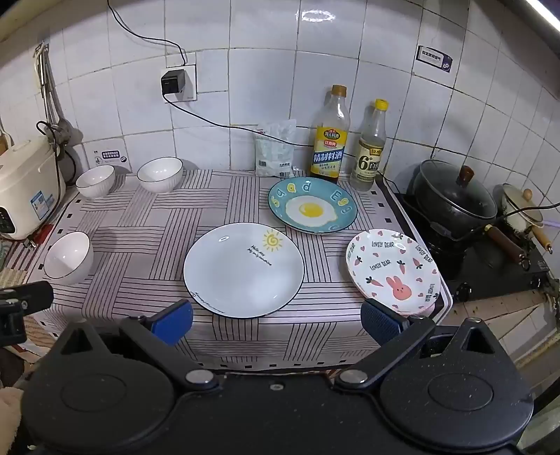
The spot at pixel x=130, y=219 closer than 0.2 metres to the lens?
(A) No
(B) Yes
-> A
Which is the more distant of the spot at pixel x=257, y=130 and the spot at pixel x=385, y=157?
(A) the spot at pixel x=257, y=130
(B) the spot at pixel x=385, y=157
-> B
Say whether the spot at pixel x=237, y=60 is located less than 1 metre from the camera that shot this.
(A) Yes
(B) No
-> A
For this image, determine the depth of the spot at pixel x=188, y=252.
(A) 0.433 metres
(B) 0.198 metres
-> A
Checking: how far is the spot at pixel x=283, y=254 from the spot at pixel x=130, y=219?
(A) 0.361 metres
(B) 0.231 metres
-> A
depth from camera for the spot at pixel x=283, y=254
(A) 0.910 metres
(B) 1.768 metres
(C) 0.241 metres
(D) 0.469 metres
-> D
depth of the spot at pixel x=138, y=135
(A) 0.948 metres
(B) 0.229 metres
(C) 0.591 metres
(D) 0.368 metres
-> C
